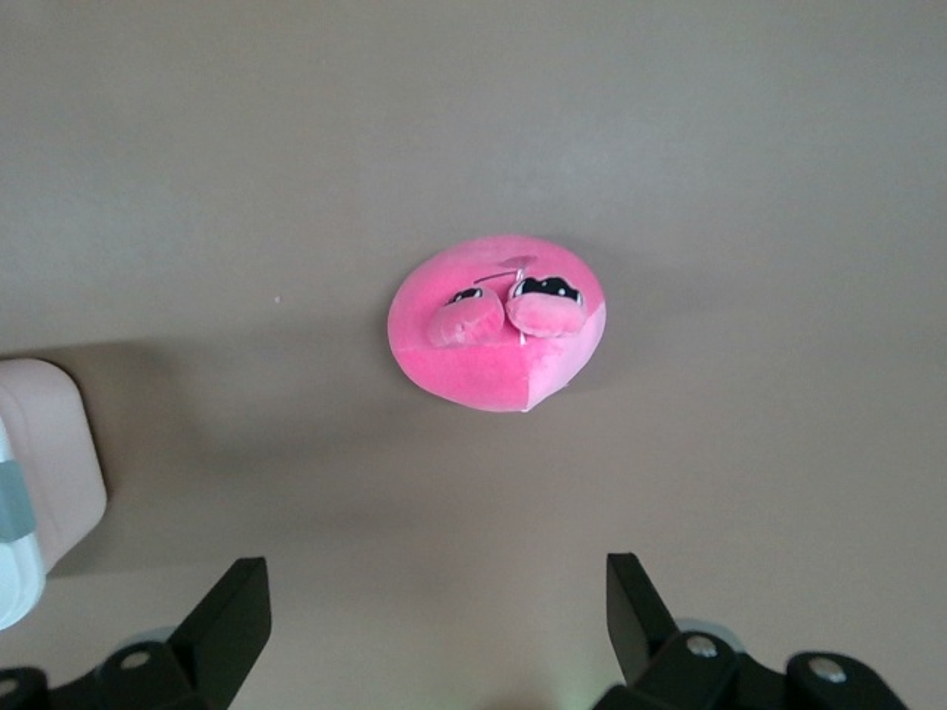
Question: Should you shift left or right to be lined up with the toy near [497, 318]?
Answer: Right

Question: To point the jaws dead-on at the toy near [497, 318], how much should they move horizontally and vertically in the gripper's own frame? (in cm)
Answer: 2.7 centimetres to the right, 5.9 centimetres up

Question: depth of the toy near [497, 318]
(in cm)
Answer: About 38.7 centimetres

